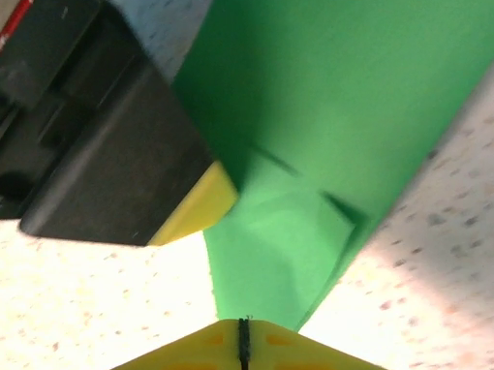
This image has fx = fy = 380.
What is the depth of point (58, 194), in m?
0.098
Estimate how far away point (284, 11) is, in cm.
13.5
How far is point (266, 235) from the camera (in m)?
0.148
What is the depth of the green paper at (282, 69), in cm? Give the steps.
True size ≈ 9.6 cm
Opposite edges: (208, 17), (419, 165)
Apparent size = √((419 − 208)² + (165 − 17)²) = 258 px
Depth = focal length × true size ÷ apparent size = 380 × 9.6 ÷ 258 = 14.1 cm
